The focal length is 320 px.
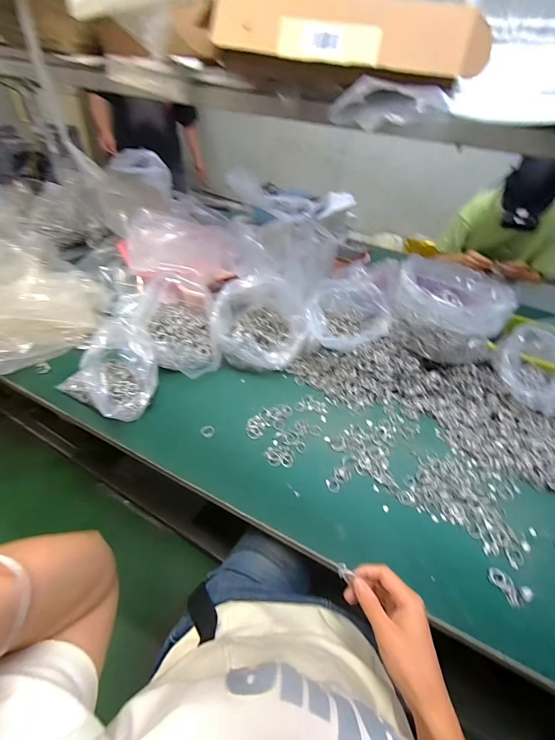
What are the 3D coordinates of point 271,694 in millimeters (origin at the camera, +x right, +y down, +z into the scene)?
(-4, 203, 201)

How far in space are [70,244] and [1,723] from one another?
3.876ft

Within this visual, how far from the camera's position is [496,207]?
3.958 ft

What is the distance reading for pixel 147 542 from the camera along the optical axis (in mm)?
1157

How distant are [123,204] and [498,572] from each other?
115.4cm

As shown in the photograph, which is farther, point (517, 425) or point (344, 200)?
point (344, 200)

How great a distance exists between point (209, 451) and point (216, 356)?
20.9 cm

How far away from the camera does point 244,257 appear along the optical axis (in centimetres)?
98.8

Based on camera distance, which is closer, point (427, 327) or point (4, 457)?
point (427, 327)

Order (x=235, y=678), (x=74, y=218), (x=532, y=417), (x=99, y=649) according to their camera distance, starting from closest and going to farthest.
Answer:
(x=235, y=678), (x=99, y=649), (x=532, y=417), (x=74, y=218)

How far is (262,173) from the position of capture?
240.6 centimetres

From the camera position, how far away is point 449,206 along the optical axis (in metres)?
1.747

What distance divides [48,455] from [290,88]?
1404 millimetres

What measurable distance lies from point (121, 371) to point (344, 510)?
459 mm

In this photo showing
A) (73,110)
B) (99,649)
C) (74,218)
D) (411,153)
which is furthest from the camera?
(73,110)

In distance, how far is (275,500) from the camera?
48.9 cm

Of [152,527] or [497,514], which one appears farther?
[152,527]

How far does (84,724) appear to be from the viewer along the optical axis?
17.1 cm

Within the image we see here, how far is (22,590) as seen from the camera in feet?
0.580

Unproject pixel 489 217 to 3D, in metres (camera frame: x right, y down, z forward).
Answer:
(0.833, -0.598, 1.261)

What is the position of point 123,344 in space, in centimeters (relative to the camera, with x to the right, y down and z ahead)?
(-27.7, -4.5, 57.7)

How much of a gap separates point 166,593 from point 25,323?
3.286 feet

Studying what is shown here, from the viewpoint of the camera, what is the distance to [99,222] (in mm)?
1041
